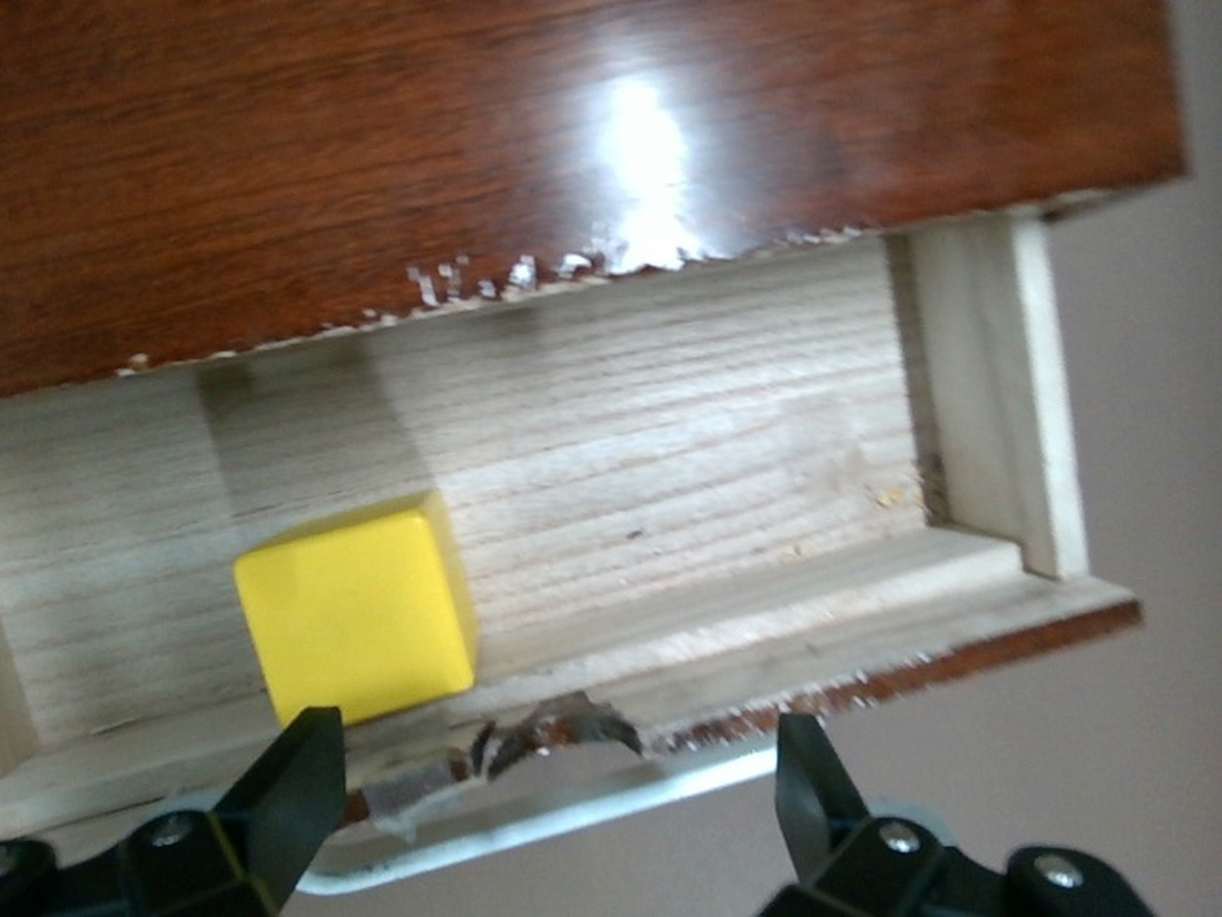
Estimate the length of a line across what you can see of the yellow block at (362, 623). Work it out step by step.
Physical size ≈ 5.1 cm
Opposite edges: (332, 518), (388, 711)
Size in pixels = sqrt((388 - 332)^2 + (711 - 518)^2) = 201 px
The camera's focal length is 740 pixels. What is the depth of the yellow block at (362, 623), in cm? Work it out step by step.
Distance = focal length * physical size / size in pixels = 740 * 5.1 / 201 = 18.8 cm
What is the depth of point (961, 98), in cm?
15.9
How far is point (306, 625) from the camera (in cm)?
18.2
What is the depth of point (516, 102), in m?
0.146
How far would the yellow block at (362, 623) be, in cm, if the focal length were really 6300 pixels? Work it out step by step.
Distance = focal length * physical size / size in pixels = 6300 * 5.1 / 201 = 159.9 cm
